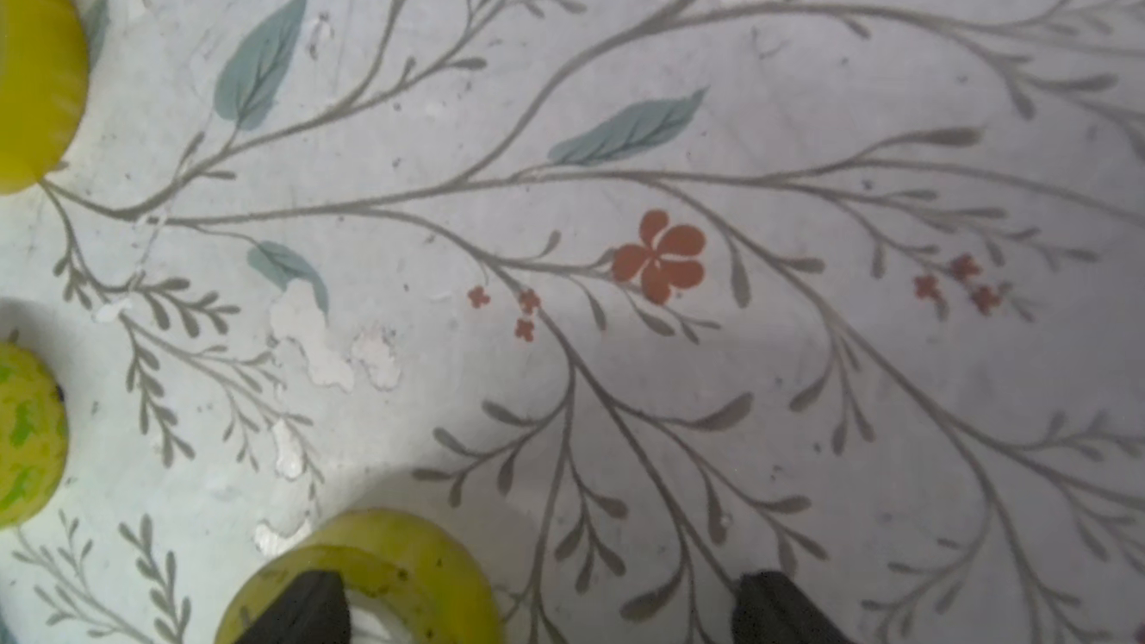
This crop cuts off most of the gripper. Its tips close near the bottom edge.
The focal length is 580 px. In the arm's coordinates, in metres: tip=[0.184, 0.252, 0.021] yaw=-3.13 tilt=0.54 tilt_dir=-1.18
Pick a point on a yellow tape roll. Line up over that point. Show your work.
Yellow tape roll: at (444, 578)
Where the gripper would land: (554, 579)
Offset right in the picture ~ -0.018 m
Offset up in the picture ~ 0.002 m
Picture right, in the arm's axes = (cos(yaw), sin(yaw)) = (cos(-3.13), sin(-3.13)) = (-1.000, -0.012)
Picture up, in the arm's axes = (-sin(yaw), cos(yaw)) = (0.012, -1.000)
Move = offset right * picture right + offset up * picture up = -0.018 * (-1.000, -0.012) + 0.002 * (0.012, -1.000) = (0.018, -0.002) m
Goal = tip + move = (0.184, 0.252) + (0.018, -0.002) = (0.202, 0.250) m
Distance to move = sqrt(0.018**2 + (-0.002)**2) = 0.018 m
Lined up to begin with (within 0.02 m)? 0.018 < 0.02, so yes
